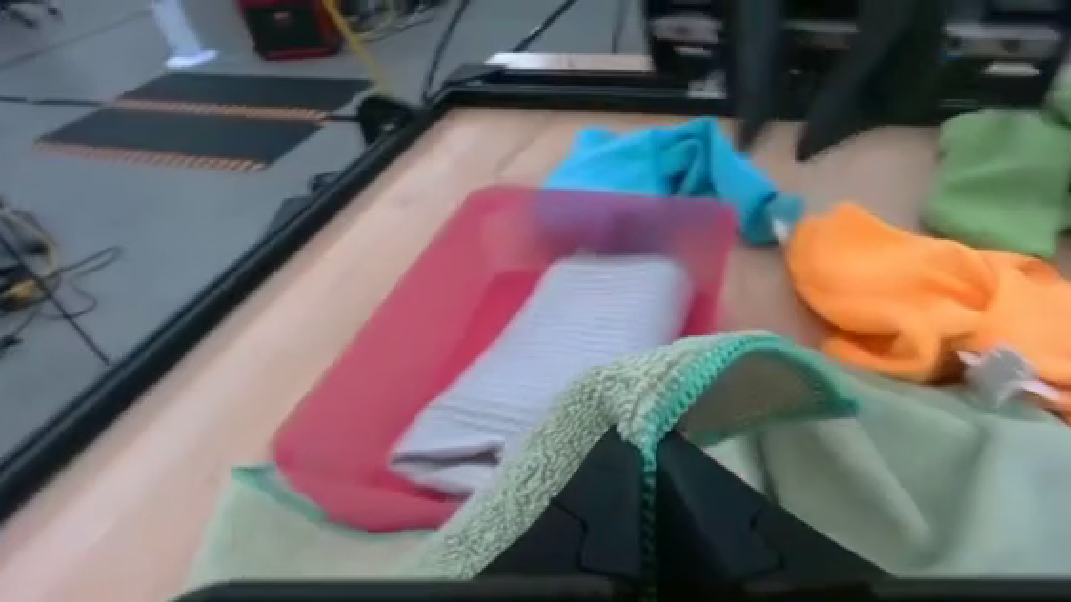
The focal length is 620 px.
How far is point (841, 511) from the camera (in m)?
0.28
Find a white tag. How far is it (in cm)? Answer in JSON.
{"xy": [1003, 380], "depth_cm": 30.3}
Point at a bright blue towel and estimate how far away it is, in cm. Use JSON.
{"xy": [671, 160], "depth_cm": 50.5}
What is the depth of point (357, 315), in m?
0.46
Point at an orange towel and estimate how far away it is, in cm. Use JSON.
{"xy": [917, 296], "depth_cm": 36.4}
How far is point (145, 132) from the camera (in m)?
2.95
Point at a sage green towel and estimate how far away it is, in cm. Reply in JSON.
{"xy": [1049, 170], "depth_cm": 43.6}
